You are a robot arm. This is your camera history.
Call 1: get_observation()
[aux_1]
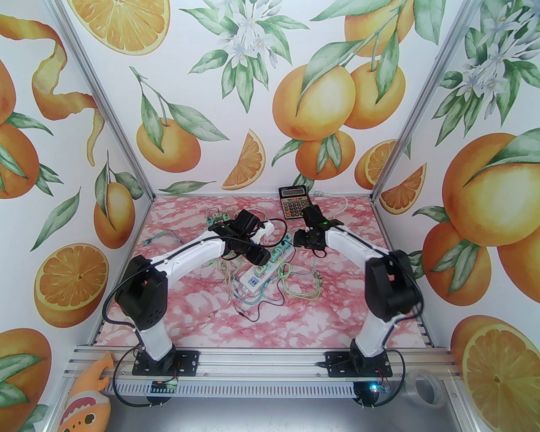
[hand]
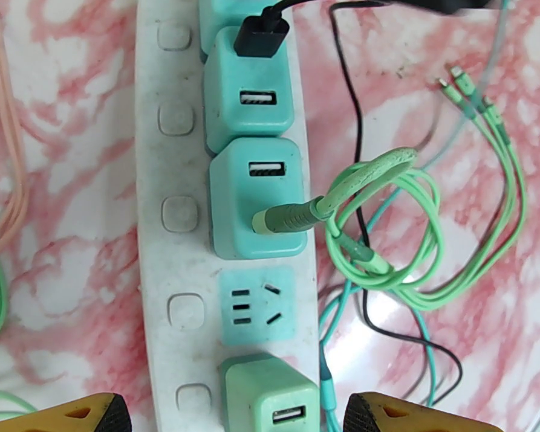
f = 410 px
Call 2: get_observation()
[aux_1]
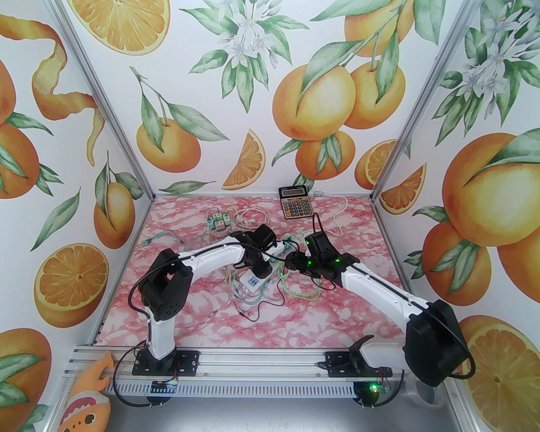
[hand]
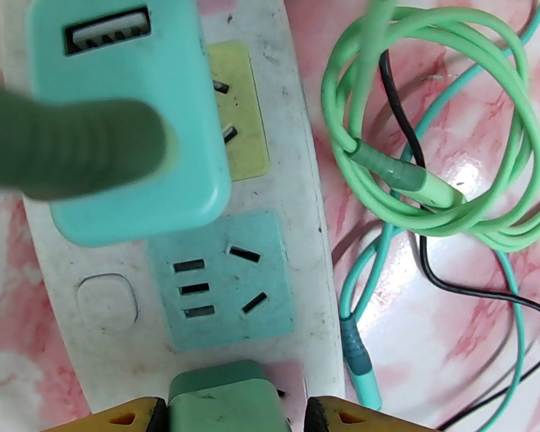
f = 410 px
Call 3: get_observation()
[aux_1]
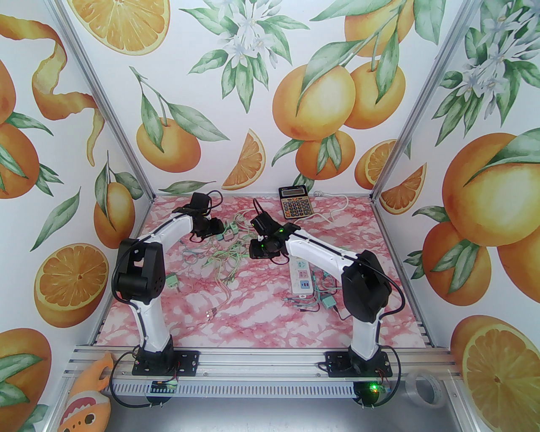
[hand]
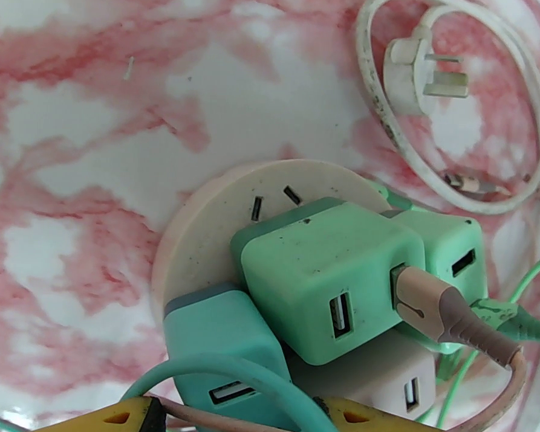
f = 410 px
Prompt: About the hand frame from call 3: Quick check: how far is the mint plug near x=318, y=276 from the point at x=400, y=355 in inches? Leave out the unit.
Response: 1.5

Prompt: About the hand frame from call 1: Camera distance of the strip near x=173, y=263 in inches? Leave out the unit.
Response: 6.6

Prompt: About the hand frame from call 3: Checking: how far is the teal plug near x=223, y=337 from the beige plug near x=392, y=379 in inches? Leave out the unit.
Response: 1.9

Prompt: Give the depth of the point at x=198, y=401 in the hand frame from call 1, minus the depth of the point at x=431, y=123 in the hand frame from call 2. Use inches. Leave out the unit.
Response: 1.4

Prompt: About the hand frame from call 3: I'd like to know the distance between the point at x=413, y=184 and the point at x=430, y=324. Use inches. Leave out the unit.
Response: 4.6

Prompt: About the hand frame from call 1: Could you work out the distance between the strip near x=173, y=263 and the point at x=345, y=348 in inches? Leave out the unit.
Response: 4.4

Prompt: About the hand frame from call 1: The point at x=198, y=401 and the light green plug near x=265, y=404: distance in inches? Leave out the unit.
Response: 2.1

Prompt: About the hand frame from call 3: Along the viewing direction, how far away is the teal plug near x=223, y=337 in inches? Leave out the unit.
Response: 3.9

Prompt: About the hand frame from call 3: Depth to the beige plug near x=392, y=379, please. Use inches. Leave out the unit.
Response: 4.1

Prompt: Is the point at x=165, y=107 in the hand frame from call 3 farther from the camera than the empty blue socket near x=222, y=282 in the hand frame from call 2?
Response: yes

